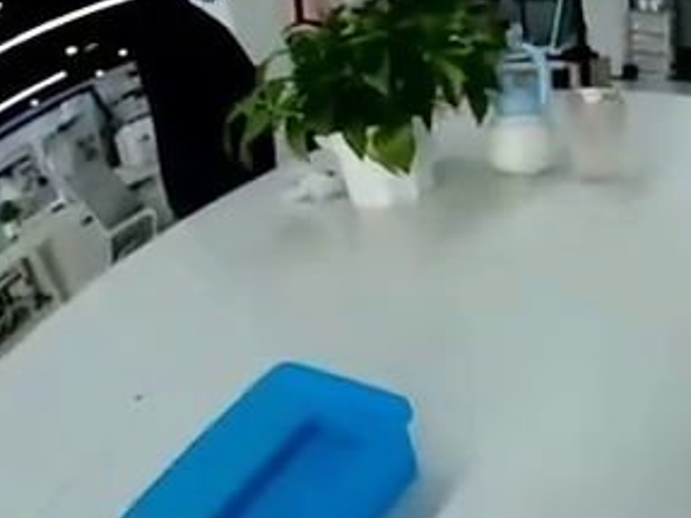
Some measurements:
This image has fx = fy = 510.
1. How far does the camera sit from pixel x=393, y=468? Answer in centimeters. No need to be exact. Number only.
27
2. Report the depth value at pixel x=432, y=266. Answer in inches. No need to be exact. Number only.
22
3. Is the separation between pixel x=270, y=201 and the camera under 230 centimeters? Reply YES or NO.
YES
